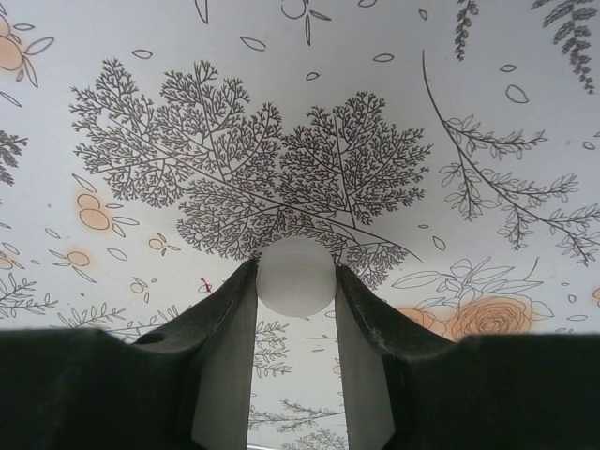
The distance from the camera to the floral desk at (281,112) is 11.8 cm.
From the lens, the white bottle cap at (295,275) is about 14.3 cm away.
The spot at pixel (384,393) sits 6.1 cm from the camera.
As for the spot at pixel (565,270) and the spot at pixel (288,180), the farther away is the spot at pixel (565,270).
